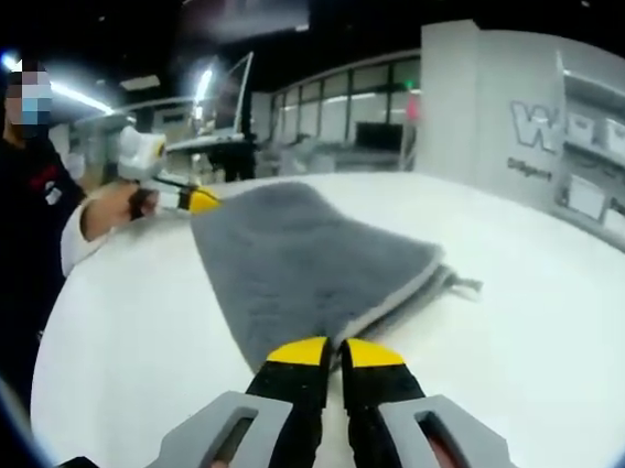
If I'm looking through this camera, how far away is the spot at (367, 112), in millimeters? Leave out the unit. 3673
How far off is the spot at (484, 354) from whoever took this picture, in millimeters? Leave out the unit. 120
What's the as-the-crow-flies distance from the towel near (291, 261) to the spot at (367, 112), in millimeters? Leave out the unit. 4207
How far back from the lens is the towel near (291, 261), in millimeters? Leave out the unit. 206
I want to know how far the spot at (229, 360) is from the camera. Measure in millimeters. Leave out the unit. 128
